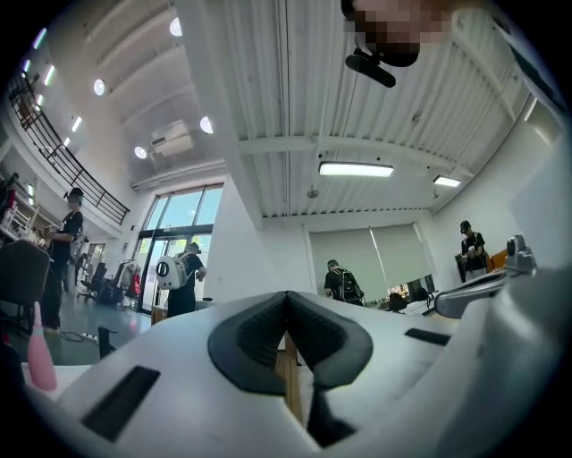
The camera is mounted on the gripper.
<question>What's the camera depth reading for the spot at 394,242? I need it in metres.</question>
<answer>About 3.07 meters.</answer>
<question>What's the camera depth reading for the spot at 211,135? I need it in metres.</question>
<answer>About 3.68 meters.</answer>
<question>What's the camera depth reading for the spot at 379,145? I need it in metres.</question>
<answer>About 1.52 meters.</answer>
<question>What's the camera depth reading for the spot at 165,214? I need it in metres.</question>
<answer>About 3.89 meters.</answer>
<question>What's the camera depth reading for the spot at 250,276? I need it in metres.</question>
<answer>About 2.64 meters.</answer>
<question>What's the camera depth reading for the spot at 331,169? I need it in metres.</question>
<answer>About 1.61 meters.</answer>
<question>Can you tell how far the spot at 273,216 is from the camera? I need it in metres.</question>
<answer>About 3.19 meters.</answer>
